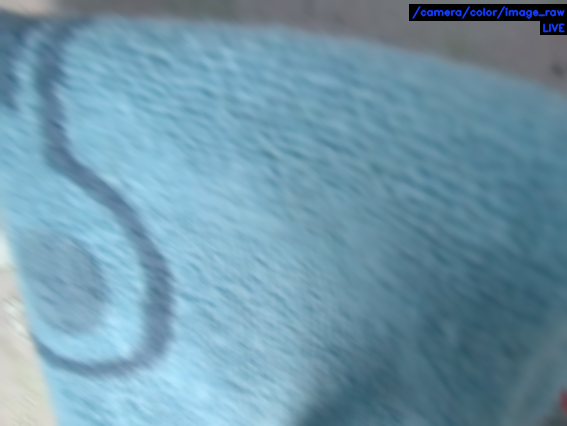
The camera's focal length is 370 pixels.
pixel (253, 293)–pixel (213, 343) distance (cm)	2
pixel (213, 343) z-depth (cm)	10
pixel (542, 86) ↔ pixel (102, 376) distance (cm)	13
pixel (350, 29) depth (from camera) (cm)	8
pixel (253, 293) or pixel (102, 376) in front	pixel (253, 293)
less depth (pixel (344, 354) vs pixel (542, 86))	pixel (542, 86)
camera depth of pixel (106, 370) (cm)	11
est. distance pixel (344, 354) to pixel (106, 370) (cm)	7
